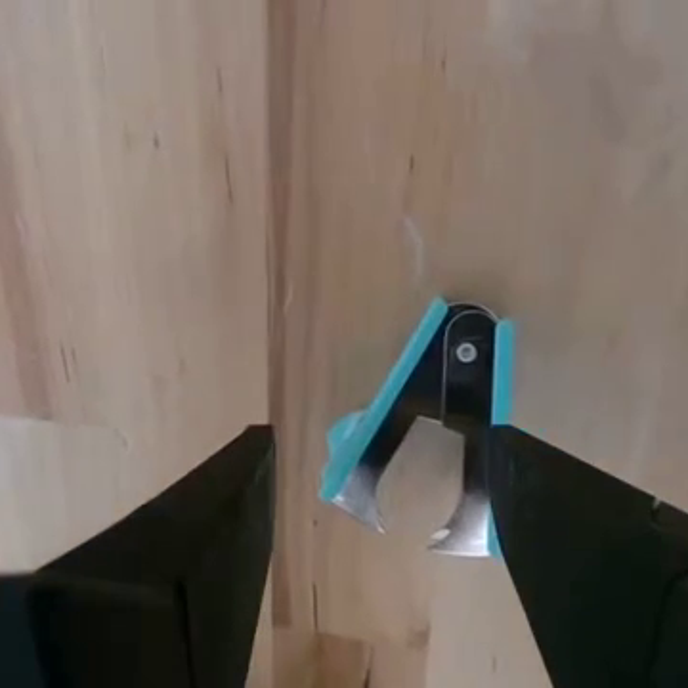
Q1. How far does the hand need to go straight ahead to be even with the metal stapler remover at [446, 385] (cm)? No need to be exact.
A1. Something like 3 centimetres.

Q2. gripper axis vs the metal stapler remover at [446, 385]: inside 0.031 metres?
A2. Yep

